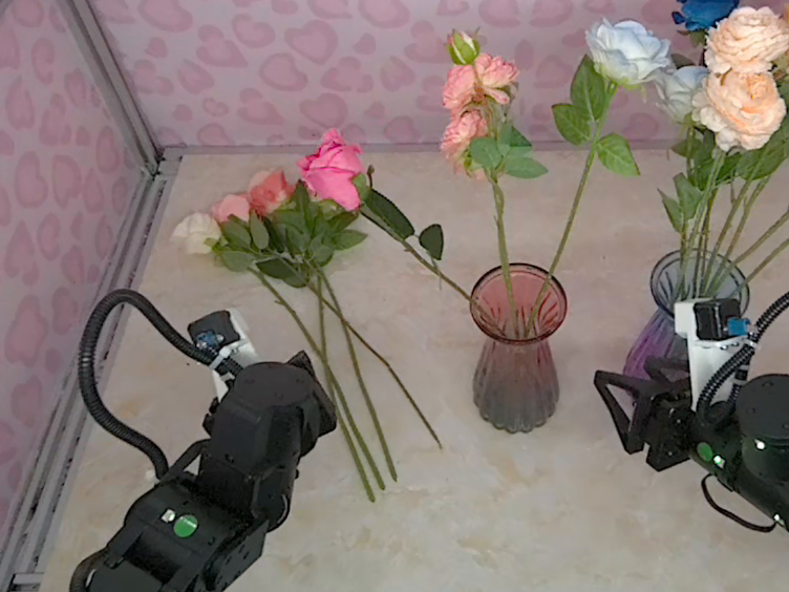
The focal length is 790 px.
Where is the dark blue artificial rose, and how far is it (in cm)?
(701, 4), 76.1 cm
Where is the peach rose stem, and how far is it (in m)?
(741, 107), 0.666 m
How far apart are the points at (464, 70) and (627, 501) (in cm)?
51.4
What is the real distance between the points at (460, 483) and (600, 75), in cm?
48.9
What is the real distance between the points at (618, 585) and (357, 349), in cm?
41.4
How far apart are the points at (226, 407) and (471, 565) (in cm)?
40.7
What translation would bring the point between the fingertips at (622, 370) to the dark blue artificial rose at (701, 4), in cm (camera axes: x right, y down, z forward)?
7.9, -35.1, 1.3
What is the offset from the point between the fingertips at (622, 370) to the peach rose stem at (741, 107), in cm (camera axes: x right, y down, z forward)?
8.6, -23.9, -8.2
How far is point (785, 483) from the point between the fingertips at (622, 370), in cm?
20.5
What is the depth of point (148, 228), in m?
1.171
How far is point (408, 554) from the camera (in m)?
0.846
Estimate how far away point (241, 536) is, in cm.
54.9
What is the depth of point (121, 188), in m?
1.214
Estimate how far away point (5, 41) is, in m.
0.931
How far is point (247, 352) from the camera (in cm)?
68.7
